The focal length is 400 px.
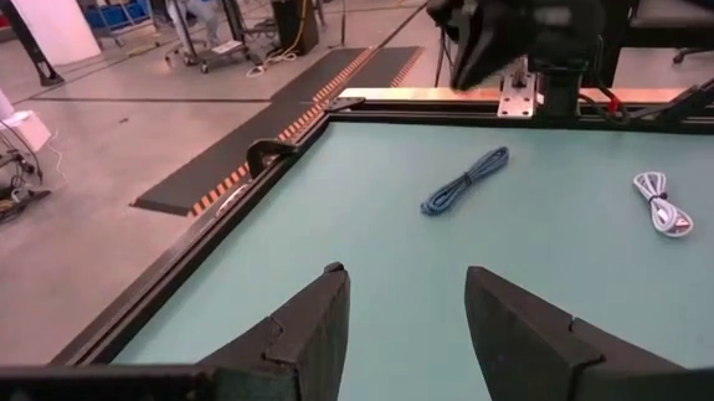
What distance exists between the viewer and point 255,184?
1.894 feet

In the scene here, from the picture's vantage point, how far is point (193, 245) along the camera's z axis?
1.562ft

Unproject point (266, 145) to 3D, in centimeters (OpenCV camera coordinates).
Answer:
(-14.0, -8.4, 63.3)

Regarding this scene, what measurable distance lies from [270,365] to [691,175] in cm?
57.7

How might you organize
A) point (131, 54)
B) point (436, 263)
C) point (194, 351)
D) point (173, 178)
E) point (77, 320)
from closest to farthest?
point (194, 351)
point (436, 263)
point (77, 320)
point (173, 178)
point (131, 54)

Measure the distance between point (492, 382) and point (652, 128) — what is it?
62.1 cm

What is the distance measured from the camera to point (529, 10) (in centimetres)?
33.9

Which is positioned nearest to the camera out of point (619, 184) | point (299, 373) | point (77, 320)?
point (299, 373)

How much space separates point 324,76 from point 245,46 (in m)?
1.173

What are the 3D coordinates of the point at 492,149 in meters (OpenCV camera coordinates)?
(0.198, -0.074, 0.583)

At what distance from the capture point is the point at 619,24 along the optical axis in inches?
31.10

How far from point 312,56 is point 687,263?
4.273 meters

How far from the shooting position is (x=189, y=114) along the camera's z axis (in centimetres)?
340.8

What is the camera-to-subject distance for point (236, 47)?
4291 mm

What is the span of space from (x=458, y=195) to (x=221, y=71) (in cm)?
429.3

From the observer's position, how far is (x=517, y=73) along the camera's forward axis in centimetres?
73.7

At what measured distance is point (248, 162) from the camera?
0.637 metres

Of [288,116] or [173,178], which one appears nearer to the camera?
[173,178]

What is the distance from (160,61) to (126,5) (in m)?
1.225

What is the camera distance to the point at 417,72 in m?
3.320

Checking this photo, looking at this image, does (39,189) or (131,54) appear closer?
(39,189)

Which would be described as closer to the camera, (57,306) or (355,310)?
(355,310)

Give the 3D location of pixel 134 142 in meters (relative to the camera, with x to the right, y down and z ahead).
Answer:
(-1.689, -0.442, 3.119)
